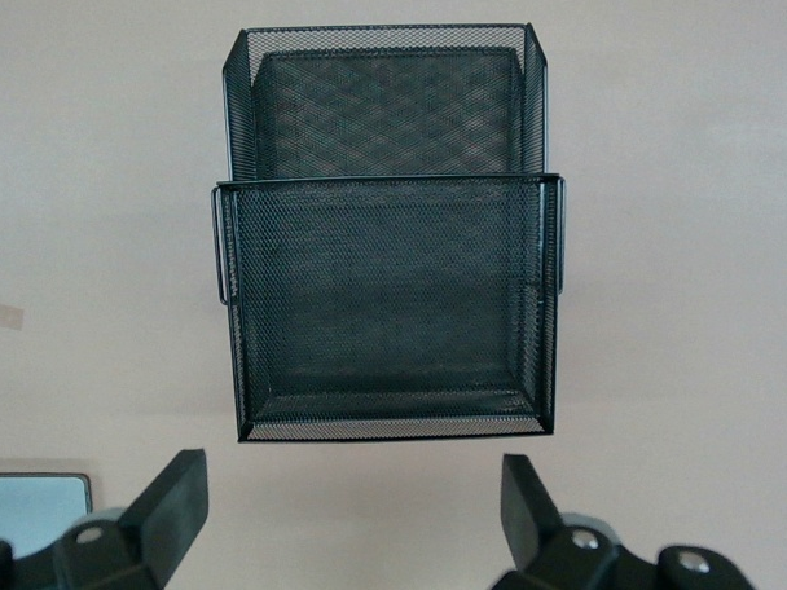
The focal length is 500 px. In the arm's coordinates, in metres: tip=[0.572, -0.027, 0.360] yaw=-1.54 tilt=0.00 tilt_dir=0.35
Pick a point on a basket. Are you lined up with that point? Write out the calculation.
Basket: at (390, 218)
Going straight down, the gripper lands at: (378, 300)
Offset right in the picture ≈ 0.013 m
Offset up in the picture ≈ 0.086 m
Picture right, in the arm's axes = (cos(yaw), sin(yaw)) = (cos(-1.54), sin(-1.54)) = (0.031, -1.000)
Picture up, in the arm's axes = (-sin(yaw), cos(yaw)) = (1.000, 0.031)
Move = offset right × picture right + offset up × picture up = 0.013 × (0.031, -1.000) + 0.086 × (1.000, 0.031) = (0.086, -0.010) m
Goal = tip + move = (0.572, -0.027) + (0.086, -0.010) = (0.658, -0.037) m
Distance to move = √(0.086² + (-0.010)²) = 0.087 m
Lined up (within 0.02 m)? 0.087 ≥ 0.02, so no
